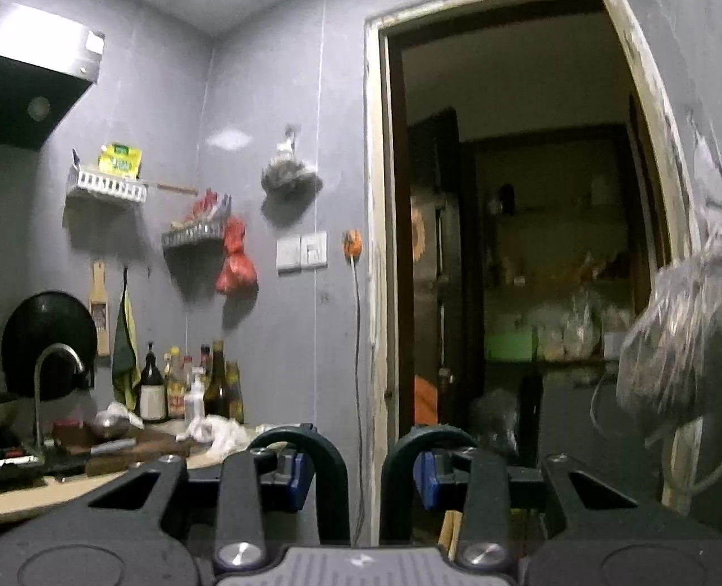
Which has the larger depth value, the spot at [517, 377] or the spot at [101, 372]?
Answer: the spot at [517, 377]
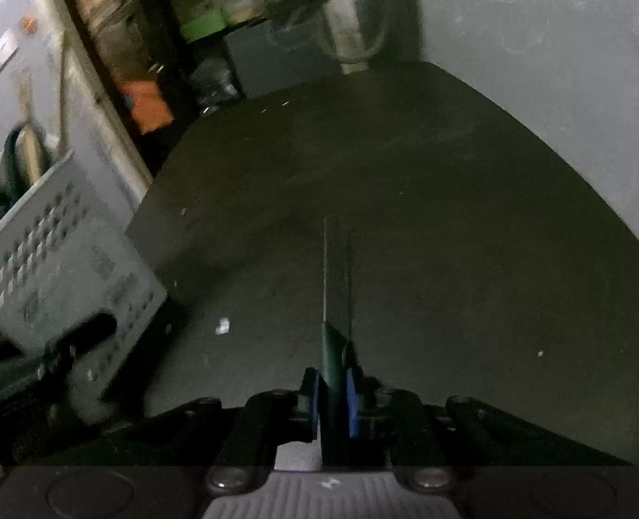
Which has the larger depth value, the spot at [504, 141] or the spot at [512, 177]?
Answer: the spot at [504, 141]
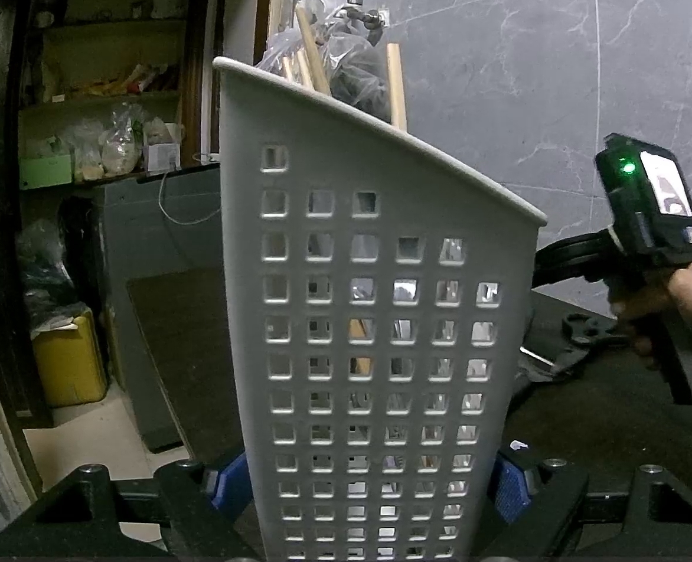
Which has the larger depth value, the spot at [494, 415] or the spot at [513, 186]?
Answer: the spot at [513, 186]
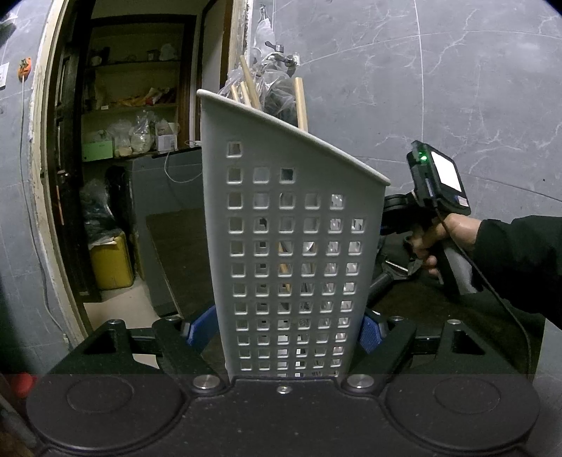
Which has the larger depth value, the spot at [456, 162] or the spot at [361, 181]?
Answer: the spot at [456, 162]
